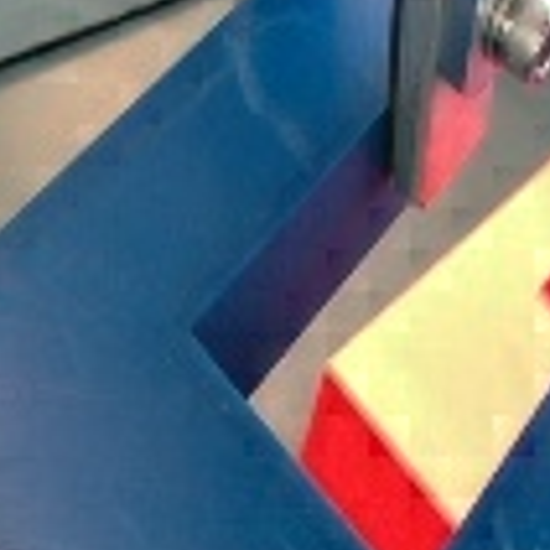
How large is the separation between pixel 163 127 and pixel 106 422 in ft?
0.13

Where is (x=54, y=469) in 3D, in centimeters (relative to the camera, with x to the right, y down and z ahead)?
(-2.9, 1.9, 10.9)

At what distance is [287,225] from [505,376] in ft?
0.67

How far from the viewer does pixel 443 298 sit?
0.32m

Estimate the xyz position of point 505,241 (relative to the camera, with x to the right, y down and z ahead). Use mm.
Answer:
(100, -11, 346)

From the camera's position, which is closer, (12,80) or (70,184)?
(70,184)

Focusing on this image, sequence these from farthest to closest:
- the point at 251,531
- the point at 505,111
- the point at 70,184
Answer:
the point at 505,111 > the point at 70,184 > the point at 251,531

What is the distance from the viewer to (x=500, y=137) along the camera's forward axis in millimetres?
478

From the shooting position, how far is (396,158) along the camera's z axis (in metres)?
0.14

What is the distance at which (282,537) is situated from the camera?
10.4cm

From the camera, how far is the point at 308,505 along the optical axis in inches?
4.14

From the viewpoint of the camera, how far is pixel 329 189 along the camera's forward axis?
0.420 feet

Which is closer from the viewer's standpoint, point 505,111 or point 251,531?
point 251,531

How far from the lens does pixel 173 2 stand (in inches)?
18.74

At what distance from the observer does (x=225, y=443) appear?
10.9 cm

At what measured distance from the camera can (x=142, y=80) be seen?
434 mm

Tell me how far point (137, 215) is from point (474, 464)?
0.19m

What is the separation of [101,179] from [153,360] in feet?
0.09

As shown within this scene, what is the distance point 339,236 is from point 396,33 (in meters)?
0.03

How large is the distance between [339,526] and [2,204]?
30.0cm

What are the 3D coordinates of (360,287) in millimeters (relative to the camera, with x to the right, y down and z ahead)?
(41, 4, 388)

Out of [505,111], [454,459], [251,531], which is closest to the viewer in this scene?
[251,531]
